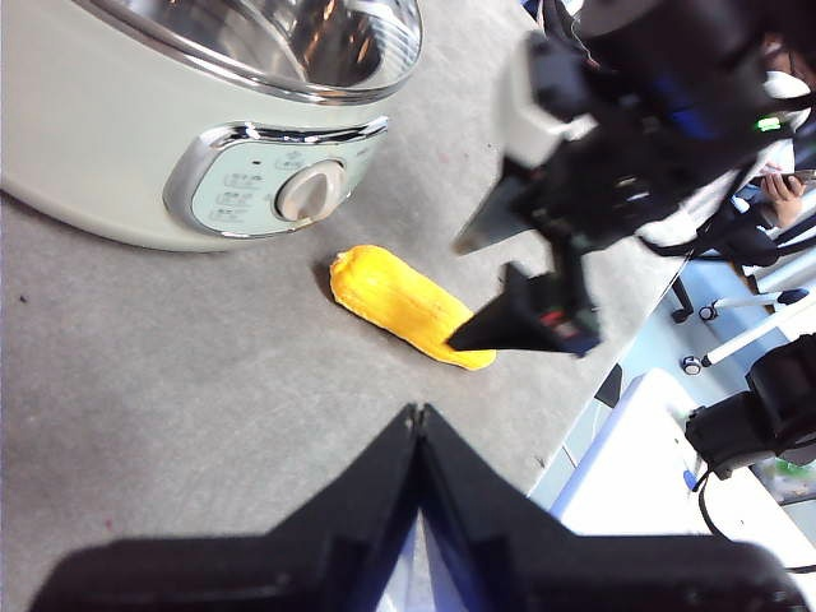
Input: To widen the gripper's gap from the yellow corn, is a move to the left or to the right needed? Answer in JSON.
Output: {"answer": "right"}
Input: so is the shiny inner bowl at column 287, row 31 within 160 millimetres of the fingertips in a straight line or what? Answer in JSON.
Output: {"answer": false}
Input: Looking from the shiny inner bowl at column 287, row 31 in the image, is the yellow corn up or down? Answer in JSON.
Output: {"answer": "down"}
